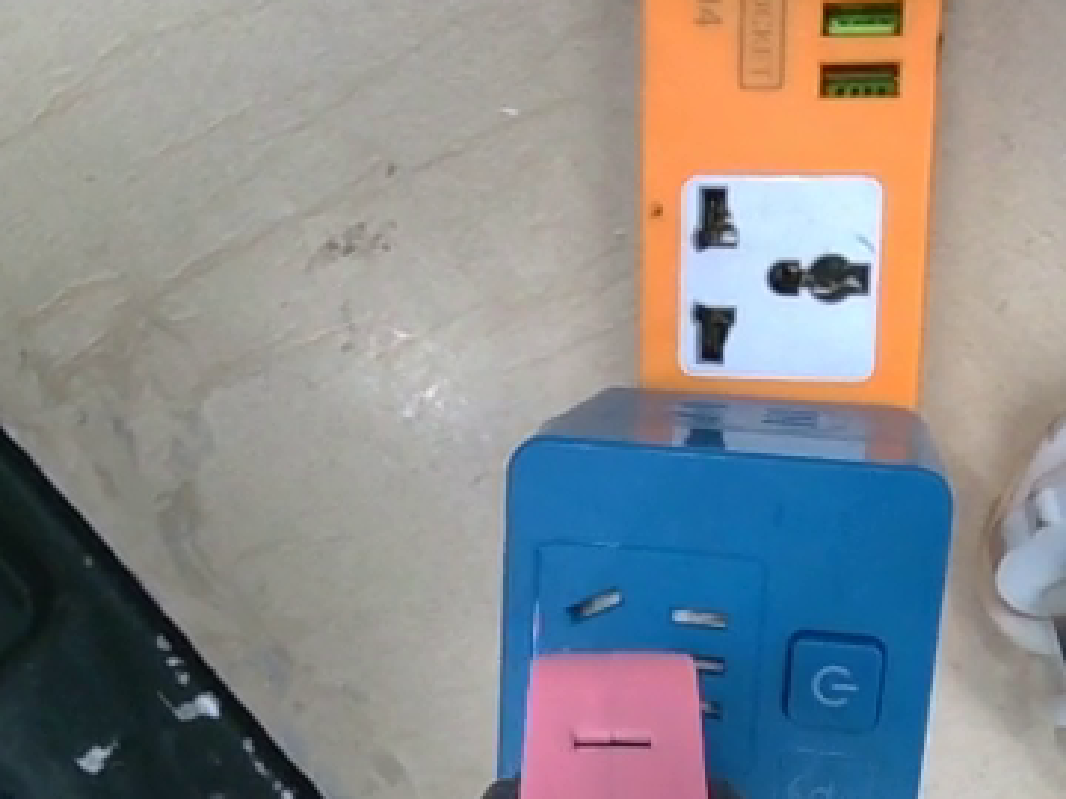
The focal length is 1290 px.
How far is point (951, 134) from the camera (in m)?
0.236
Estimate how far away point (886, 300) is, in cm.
21.5
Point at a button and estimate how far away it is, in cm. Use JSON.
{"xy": [824, 682], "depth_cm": 17.1}
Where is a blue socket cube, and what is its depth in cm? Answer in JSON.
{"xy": [723, 522], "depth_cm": 16.9}
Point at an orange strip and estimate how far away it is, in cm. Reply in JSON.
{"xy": [747, 122], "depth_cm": 21.3}
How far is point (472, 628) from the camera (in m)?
0.281
